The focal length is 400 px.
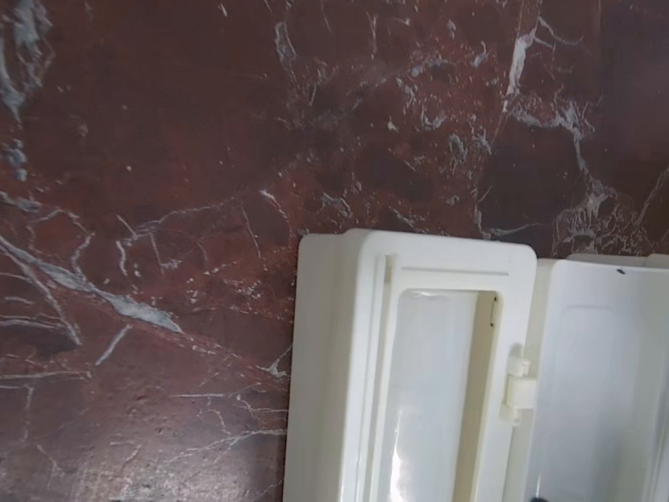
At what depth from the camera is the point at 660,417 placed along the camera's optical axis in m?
0.241

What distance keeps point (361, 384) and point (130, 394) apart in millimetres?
115

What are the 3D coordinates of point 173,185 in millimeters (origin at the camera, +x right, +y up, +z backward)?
(-75, 28, -189)

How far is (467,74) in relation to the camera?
0.258 m

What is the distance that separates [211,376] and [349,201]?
11.5 cm

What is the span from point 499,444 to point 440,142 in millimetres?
161

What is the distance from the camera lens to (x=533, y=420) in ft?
0.601

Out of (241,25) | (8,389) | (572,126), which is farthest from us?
(572,126)

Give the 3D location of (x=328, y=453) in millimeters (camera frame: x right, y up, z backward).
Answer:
(-3, -76, -155)

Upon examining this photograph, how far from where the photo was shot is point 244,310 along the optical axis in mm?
207

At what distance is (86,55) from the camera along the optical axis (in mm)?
173

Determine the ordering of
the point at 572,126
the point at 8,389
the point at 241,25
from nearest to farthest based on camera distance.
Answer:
the point at 8,389, the point at 241,25, the point at 572,126

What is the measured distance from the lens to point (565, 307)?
0.185 m

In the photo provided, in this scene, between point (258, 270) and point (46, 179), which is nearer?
point (46, 179)

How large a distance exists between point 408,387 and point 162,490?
0.135 meters

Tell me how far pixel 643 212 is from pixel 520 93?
16.5cm

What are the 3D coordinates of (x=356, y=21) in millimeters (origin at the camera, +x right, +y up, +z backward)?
(11, 112, -224)

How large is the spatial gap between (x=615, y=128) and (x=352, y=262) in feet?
0.931

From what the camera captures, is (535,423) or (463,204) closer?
(535,423)

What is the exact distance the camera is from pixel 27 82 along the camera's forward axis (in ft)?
0.540

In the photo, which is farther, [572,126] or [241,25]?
[572,126]

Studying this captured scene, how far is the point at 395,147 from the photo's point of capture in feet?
0.785

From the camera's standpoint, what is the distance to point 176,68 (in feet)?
0.616
